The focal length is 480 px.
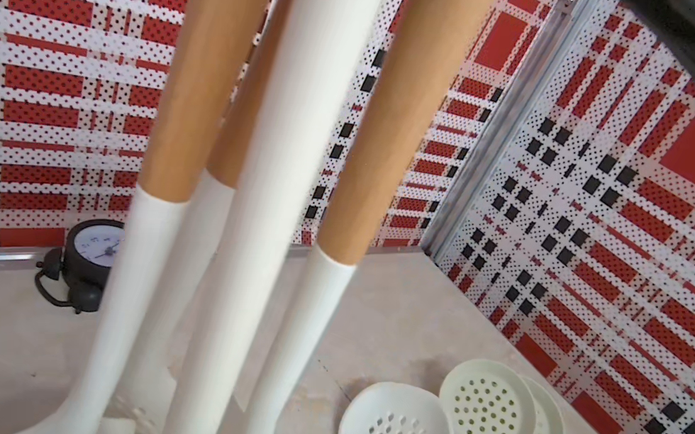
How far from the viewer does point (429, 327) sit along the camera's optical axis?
2.281ft

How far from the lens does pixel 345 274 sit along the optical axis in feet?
0.529

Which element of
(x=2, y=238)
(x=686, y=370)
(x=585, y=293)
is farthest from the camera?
(x=585, y=293)

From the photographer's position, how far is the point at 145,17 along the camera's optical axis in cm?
46.1

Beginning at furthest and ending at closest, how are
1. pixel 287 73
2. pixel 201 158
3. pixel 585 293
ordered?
pixel 585 293, pixel 201 158, pixel 287 73

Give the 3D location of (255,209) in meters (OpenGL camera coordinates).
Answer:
(-0.025, 0.002, -0.125)

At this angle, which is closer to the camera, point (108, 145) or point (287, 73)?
point (287, 73)

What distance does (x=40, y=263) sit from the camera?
0.468 metres

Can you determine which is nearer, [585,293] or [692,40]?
[692,40]

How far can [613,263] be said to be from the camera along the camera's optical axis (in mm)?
740

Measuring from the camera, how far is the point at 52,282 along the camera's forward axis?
18.01 inches

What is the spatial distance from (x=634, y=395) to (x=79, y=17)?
817 mm

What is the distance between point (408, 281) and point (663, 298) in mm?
336

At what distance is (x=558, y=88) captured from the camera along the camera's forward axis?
80.5cm

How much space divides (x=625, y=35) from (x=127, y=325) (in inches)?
31.07

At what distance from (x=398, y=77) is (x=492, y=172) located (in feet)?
2.557

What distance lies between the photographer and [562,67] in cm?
80.1

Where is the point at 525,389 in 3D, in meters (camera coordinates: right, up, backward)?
(0.196, -0.183, -0.553)

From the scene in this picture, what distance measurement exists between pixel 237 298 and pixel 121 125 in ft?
1.473

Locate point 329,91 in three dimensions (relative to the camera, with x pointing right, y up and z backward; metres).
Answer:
(-0.005, 0.027, -0.115)

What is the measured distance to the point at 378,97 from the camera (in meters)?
0.144

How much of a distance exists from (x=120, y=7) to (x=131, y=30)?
2.2 centimetres

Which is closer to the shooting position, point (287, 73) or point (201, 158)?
point (287, 73)
